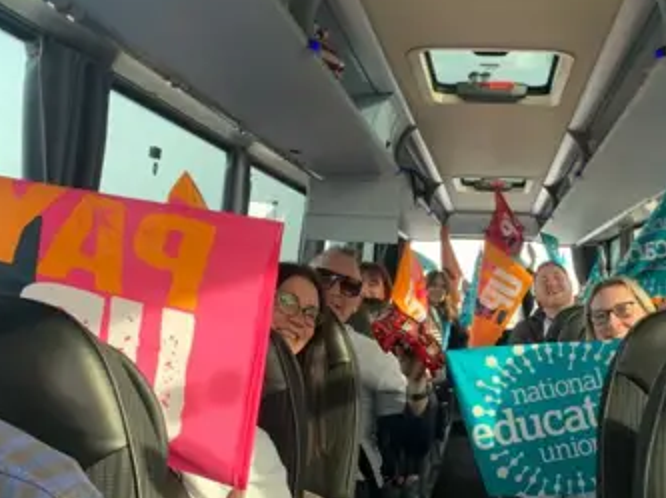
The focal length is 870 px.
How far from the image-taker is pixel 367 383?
15.5 feet

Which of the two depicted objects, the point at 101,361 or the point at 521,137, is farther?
the point at 521,137

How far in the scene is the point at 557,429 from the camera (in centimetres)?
284

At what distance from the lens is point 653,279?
173 inches

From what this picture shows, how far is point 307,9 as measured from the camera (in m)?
5.20

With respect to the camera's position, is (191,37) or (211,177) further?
(211,177)

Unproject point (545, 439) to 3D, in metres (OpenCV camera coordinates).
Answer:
(0.71, 0.64, 2.84)

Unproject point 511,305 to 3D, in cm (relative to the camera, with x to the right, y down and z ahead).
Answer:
(143, 45, 692)

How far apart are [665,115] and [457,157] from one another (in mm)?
5162

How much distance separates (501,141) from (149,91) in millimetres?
5631

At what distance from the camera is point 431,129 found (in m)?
9.43

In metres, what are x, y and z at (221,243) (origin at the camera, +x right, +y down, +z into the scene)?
(-0.21, -0.01, 1.76)

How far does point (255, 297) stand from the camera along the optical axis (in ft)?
5.66

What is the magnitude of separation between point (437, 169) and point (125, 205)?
10057mm

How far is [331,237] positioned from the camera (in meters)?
9.43

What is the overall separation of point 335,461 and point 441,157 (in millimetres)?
8088

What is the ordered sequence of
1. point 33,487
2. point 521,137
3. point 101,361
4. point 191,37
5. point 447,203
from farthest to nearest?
1. point 447,203
2. point 521,137
3. point 191,37
4. point 101,361
5. point 33,487

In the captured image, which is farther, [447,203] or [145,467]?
[447,203]

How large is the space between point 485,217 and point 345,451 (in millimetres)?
12723

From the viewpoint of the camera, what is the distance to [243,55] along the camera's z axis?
15.5 feet

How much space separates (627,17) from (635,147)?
1567mm

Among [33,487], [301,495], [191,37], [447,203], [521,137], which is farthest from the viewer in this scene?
[447,203]

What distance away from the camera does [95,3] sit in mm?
3873
